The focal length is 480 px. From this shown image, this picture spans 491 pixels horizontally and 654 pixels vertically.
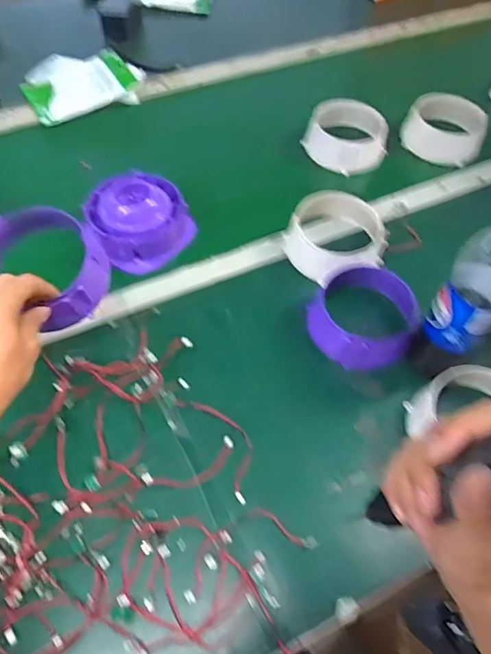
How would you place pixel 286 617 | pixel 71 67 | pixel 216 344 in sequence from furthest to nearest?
pixel 71 67 > pixel 216 344 > pixel 286 617

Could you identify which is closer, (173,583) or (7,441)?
(173,583)

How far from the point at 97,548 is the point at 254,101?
2.424 feet

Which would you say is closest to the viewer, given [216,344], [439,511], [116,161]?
[439,511]

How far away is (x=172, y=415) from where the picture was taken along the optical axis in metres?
0.526

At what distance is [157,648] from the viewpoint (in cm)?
40.4

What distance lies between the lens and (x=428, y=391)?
51.8 cm

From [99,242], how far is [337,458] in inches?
15.67

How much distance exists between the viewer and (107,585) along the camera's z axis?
42.8 cm

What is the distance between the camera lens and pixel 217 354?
565 millimetres

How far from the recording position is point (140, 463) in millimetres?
494

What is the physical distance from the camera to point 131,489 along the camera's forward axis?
1.560 feet

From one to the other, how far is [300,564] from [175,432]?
0.591 feet

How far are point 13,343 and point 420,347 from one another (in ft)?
1.397

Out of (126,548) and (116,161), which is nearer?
(126,548)

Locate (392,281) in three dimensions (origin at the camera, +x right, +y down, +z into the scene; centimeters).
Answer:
(18.0, -5.6, 59.1)

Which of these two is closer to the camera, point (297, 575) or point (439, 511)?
point (439, 511)

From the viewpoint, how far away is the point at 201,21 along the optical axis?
3.559 ft

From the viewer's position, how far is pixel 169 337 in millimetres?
576

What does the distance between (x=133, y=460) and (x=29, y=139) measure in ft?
2.469

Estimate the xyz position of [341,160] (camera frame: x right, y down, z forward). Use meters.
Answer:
(0.160, -0.276, 0.802)

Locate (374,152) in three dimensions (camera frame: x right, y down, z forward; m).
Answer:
(0.226, -0.305, 0.847)

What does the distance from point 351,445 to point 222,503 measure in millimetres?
150
